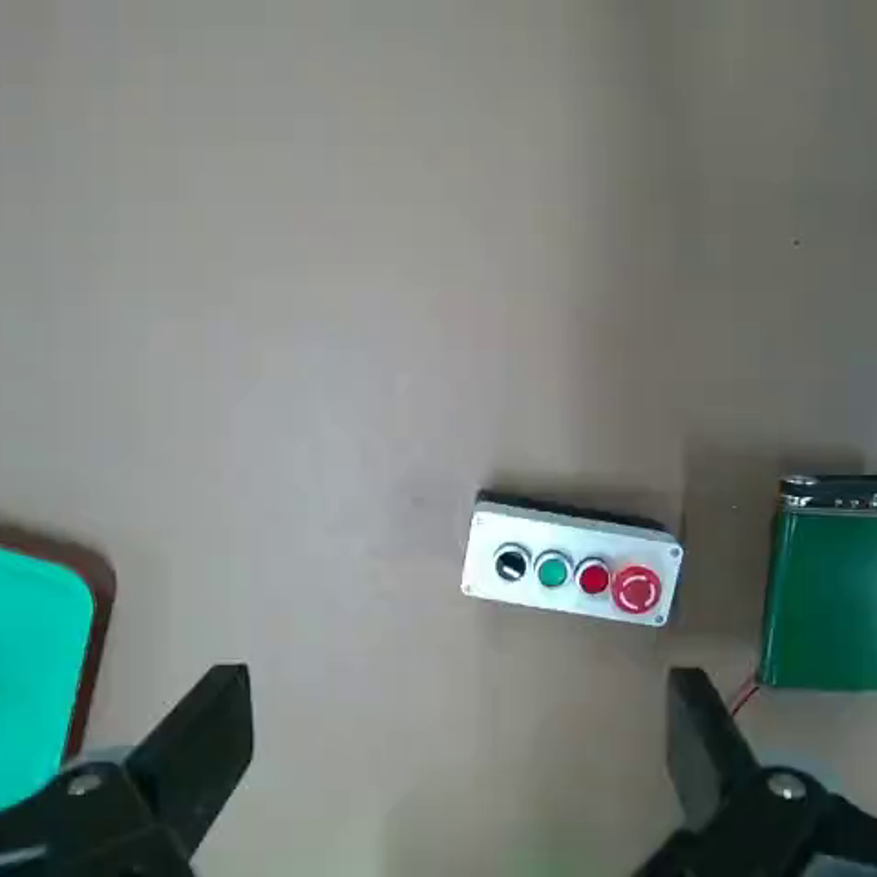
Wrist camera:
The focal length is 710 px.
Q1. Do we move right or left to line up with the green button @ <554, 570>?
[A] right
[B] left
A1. [A]

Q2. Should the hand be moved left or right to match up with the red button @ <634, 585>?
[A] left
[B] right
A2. [B]

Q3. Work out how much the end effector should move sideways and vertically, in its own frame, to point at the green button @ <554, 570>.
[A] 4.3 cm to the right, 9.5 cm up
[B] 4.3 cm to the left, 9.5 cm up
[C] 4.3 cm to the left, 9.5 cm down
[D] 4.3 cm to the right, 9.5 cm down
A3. [D]

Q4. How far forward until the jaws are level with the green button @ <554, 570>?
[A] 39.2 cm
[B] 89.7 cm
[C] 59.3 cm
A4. [A]

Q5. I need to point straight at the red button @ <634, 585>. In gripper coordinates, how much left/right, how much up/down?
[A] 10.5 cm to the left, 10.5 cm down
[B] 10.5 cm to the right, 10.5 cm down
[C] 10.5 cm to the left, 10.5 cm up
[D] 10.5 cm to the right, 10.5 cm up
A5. [B]

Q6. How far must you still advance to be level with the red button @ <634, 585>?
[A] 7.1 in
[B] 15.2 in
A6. [B]

